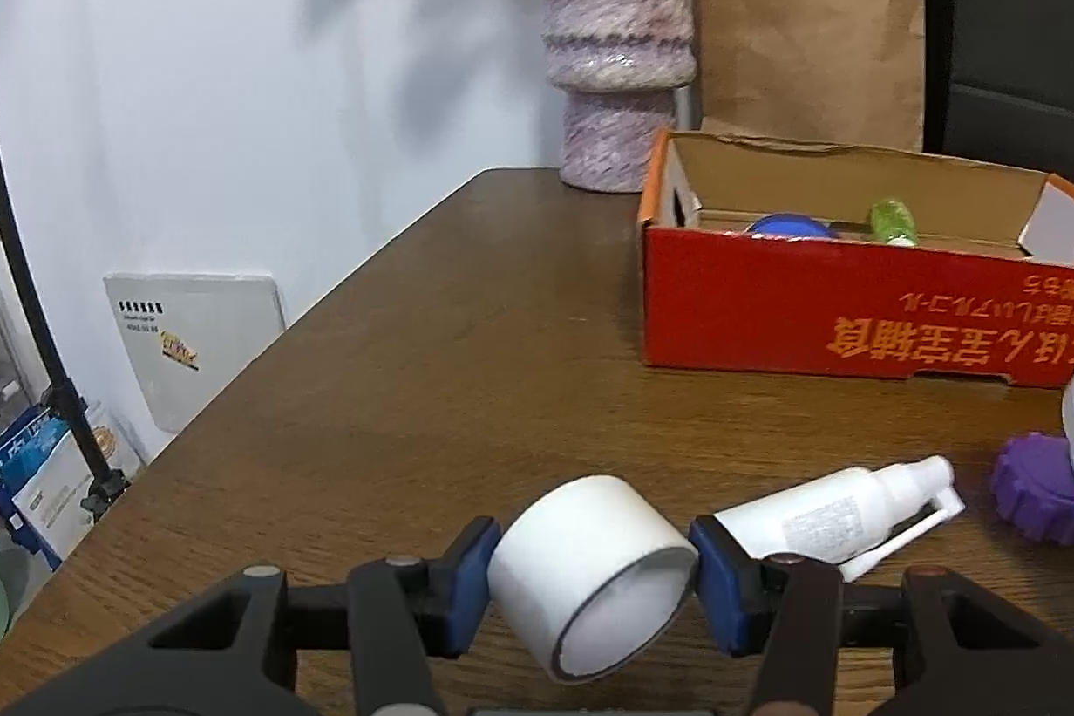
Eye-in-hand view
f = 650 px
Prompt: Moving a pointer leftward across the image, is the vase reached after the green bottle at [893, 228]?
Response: yes

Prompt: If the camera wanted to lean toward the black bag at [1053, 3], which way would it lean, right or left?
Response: right

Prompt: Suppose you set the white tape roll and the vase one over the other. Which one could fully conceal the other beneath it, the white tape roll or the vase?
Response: the vase

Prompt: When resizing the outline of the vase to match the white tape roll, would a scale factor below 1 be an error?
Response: no

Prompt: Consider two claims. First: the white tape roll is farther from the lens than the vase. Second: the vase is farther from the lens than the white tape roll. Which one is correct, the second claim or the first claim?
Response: the second claim

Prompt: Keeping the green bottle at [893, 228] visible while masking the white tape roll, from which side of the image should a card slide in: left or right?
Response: left

